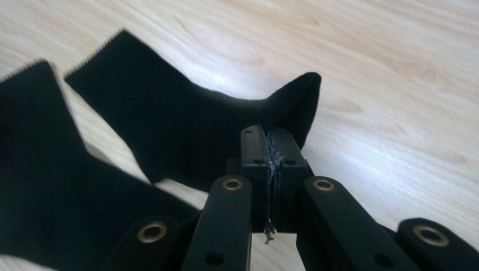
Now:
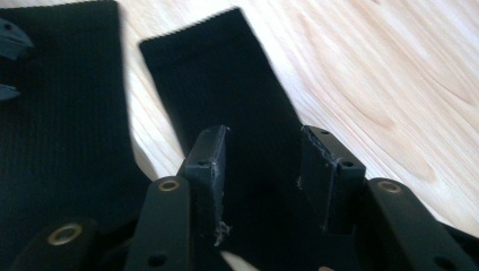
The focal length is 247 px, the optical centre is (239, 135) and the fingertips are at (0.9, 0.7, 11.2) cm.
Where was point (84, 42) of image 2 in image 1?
[33, 94]
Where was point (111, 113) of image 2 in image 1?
[64, 130]
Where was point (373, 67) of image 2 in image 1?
[237, 28]
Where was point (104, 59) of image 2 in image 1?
[49, 99]
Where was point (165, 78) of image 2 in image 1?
[90, 93]
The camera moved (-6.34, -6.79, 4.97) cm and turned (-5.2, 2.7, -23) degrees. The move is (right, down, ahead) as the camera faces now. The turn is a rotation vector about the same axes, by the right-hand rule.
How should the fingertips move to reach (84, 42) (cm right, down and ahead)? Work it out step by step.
Same point in image 1: (33, 94)
Lens distortion: small
Without the rotation = (33, 94) rotated by (5.2, -2.7, 23) degrees = (45, -17)
Shift in y = -17 − 42 = -59 px
Pixels from centre = -17 − 135 = -152 px
Depth = (focal length × move down − pixels from centre × move ahead) ÷ shift = (247 × (-6.79) − (-152) × 4.97) ÷ (-59) = (-1677.13 − (-755.44)) ÷ (-59) = -921.69 ÷ (-59) = 15.6 cm
Right of the camera ≈ -9.9 cm
Down from the camera ≈ -6.0 cm
Offset = (right, down, depth) − fingertips = (-9.9, -6.0, 15.6) − (0.9, 0.7, 11.2) = (-10.8, -6.7, 4.4) cm
Between the fingers? no
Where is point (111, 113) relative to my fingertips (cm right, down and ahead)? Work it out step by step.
Same point in image 1: (64, 130)
Lens distortion: small
Without the rotation = (64, 130) rotated by (5.2, -2.7, 23) degrees = (64, 33)
Shift in y = 33 − 113 = -80 px
Pixels from centre = 33 − 135 = -102 px
Depth = (focal length × move down − pixels from centre × move ahead) ÷ shift = (247 × (-6.79) − (-102) × 4.97) ÷ (-80) = (-1677.13 − (-506.94)) ÷ (-80) = -1170.19 ÷ (-80) = 14.6 cm
Right of the camera = (x − centre x) × depth ÷ focal length = (111 − 239) × 14.6 ÷ 247 = -7.6 cm
Down from the camera = (y − centre y) × depth ÷ focal length = (113 − 135) × 14.6 ÷ 247 = -1.3 cm
Offset = (right, down, depth) − fingertips = (-7.6, -1.3, 14.6) − (0.9, 0.7, 11.2) = (-8.5, -2.0, 3.4) cm
Between the fingers? no
